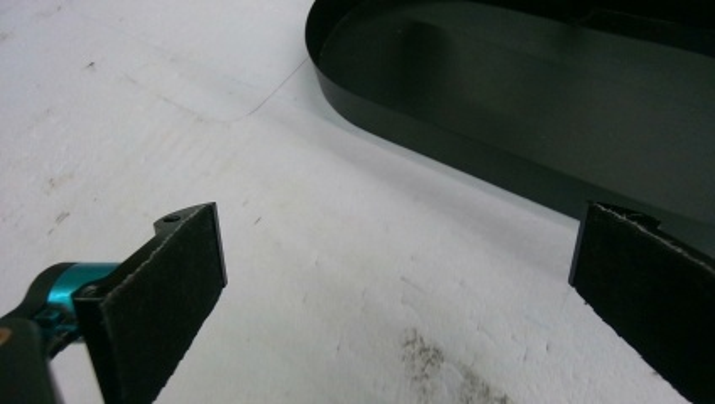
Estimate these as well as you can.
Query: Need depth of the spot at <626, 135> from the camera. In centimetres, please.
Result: approximately 18.9 centimetres
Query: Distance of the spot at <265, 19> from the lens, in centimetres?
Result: approximately 28.8 centimetres
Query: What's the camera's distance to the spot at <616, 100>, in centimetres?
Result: approximately 20.0 centimetres
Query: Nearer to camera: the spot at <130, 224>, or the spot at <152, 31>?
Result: the spot at <130, 224>
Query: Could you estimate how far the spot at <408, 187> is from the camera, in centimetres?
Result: approximately 19.4 centimetres
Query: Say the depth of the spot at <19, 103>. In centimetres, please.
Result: approximately 28.2 centimetres
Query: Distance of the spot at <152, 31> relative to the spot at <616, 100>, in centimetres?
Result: approximately 34.1 centimetres
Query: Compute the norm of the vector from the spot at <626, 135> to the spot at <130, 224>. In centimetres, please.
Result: approximately 27.5 centimetres
